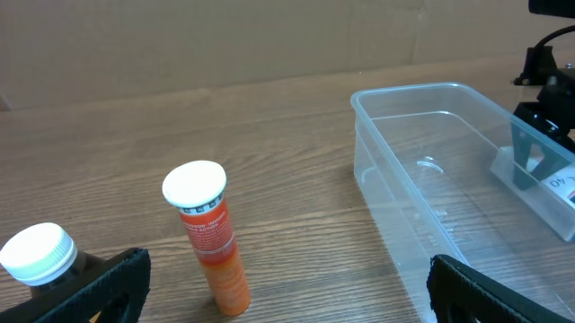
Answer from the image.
Question: Along the direction of approach, how far does the white cap at (39, 254) lie ahead of the tips? No need to be exact.
Answer: 2 in

Question: What lateral offset do the fingertips have to make up to be aligned with the white cap at (39, 254)? No need to be exact.
Answer: left 5 in

